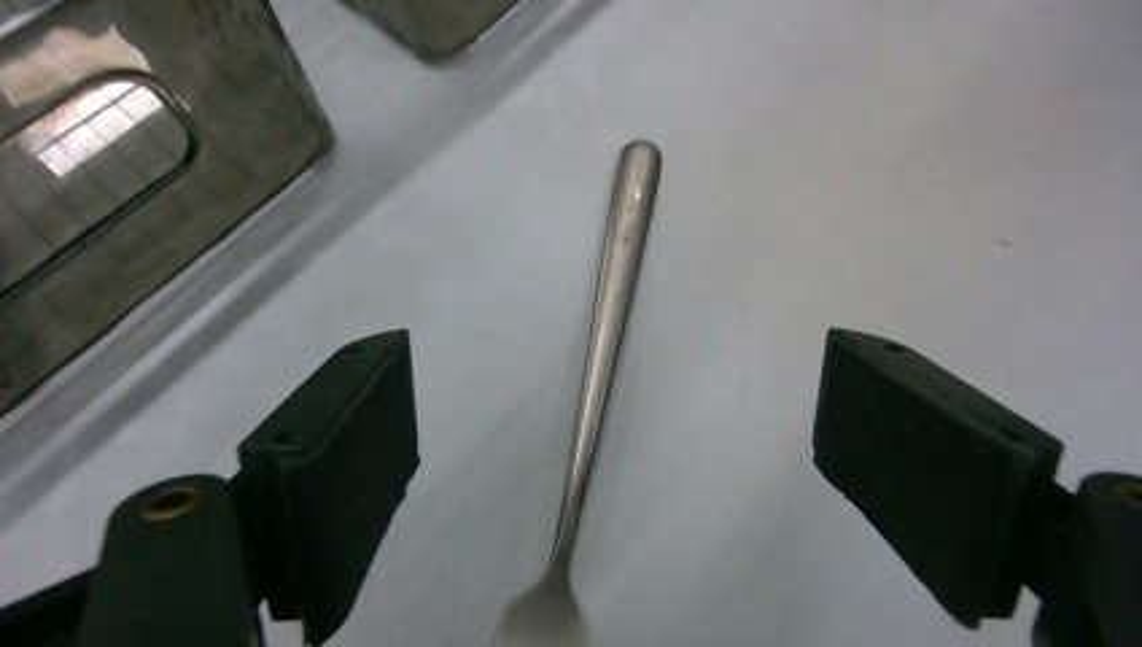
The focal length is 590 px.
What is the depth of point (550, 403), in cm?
16.0
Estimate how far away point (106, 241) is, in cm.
13.9
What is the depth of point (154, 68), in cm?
12.1
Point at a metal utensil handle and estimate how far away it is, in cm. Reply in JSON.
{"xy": [639, 163], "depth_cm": 18.3}
